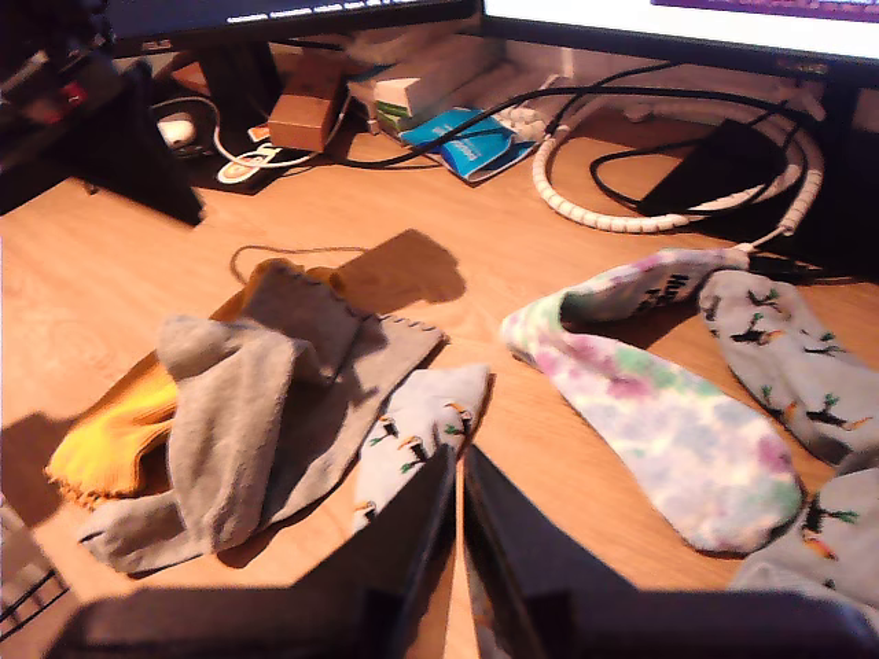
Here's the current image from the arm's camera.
Before I do anything, I need to know how wide the small box is.
About 6.5 centimetres.
what is distance of the small box to the camera
About 64.1 centimetres.
If I drew a straight line from the grey socks @ (x=261, y=398) to the small box @ (x=306, y=103), how long would it be?
About 40.6 centimetres.
